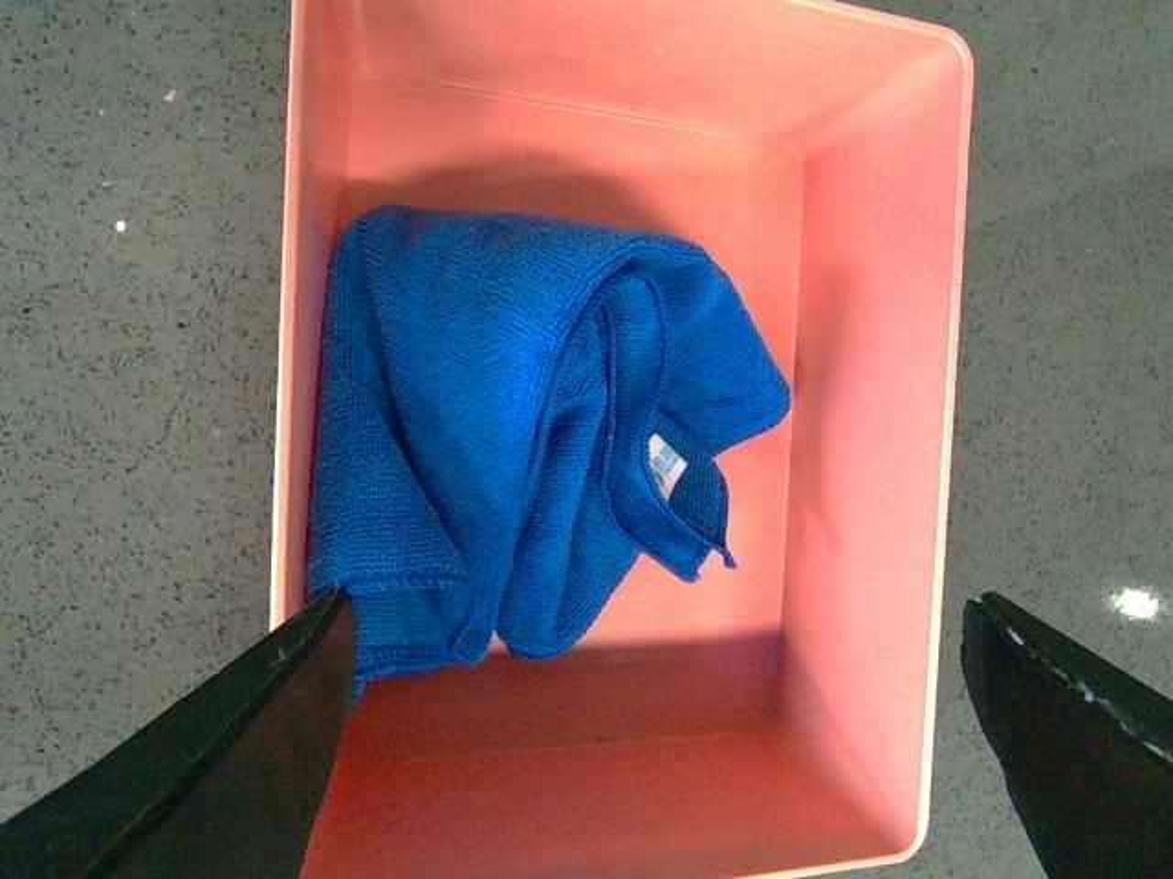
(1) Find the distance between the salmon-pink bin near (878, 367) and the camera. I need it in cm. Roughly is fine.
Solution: 30
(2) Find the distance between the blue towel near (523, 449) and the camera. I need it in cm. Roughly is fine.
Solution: 26
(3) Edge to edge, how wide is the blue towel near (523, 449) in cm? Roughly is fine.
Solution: 17
